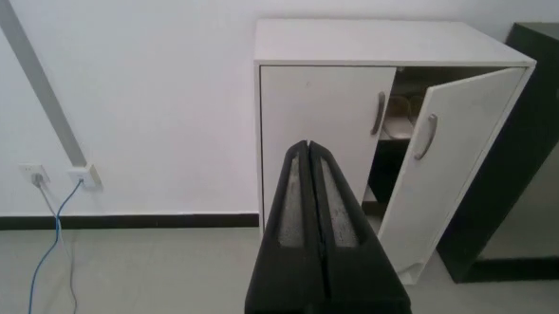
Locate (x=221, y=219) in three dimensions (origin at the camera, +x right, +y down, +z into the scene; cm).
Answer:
(-22.6, 24.5, 121.5)

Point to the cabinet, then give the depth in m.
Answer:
(326, 114), 0.624 m

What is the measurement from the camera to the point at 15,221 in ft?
3.871

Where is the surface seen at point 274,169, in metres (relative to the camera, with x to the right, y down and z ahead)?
(-0.011, 0.028, 0.693)

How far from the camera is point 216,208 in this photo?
46.85 inches

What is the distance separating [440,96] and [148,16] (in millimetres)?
688

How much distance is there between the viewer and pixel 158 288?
105.7cm

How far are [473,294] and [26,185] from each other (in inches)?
63.67

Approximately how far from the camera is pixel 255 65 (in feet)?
1.792

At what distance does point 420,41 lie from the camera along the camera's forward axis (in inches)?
25.59

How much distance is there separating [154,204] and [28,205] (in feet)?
1.491

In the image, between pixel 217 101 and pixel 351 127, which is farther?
pixel 217 101

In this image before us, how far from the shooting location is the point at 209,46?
82.1 centimetres

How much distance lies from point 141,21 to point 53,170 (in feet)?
2.062

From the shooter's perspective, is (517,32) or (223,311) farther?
(223,311)

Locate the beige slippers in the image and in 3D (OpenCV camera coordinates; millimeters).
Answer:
(400, 106), at (322, -134, 831)

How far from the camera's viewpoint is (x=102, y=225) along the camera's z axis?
3.949 ft

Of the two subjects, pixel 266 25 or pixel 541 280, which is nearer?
pixel 266 25

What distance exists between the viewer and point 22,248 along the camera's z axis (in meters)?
1.154
